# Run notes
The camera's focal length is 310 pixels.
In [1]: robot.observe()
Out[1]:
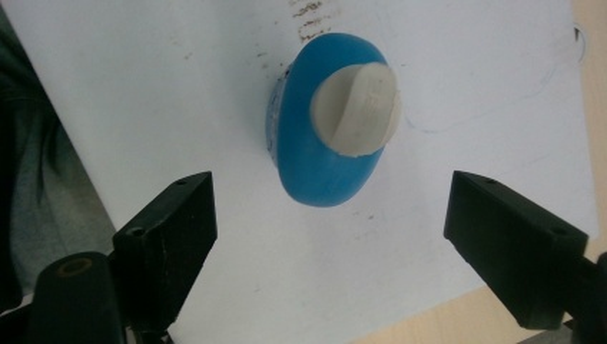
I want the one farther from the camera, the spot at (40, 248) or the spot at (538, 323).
spot at (40, 248)

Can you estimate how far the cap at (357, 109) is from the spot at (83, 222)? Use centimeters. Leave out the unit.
38.0

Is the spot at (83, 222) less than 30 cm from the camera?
No

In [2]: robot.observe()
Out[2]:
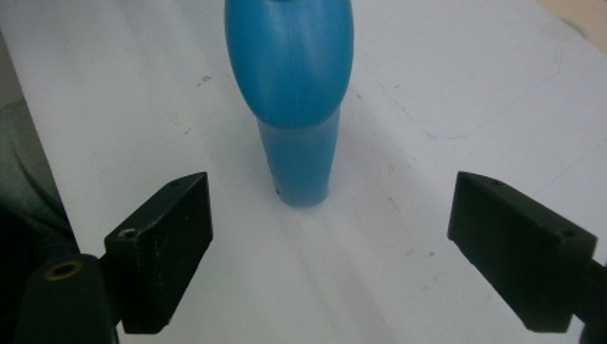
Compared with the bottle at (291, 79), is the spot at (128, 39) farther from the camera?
Yes

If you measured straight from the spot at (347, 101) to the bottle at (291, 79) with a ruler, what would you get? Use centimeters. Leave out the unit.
18.4

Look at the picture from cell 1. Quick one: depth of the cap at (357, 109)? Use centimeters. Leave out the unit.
10.6

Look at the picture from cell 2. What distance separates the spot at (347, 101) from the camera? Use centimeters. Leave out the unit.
29.1

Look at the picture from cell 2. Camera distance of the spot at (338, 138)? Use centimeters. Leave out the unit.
27.9

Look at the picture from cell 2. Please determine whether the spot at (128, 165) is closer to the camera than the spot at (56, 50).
Yes

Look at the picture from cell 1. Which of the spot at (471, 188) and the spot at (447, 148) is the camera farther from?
spot at (447, 148)

